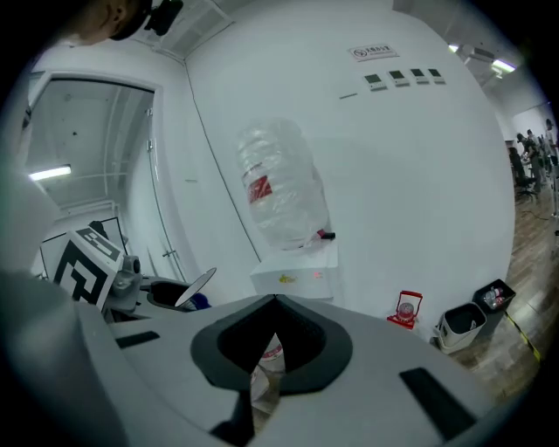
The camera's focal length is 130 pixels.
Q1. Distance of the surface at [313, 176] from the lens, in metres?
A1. 0.410 m

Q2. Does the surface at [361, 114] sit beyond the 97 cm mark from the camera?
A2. nope

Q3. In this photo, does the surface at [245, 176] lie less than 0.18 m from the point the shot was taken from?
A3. nope

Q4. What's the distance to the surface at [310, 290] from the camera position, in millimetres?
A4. 346 mm

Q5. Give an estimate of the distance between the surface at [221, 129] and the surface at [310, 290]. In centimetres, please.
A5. 91.6 cm

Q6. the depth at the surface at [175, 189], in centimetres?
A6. 65.7 cm

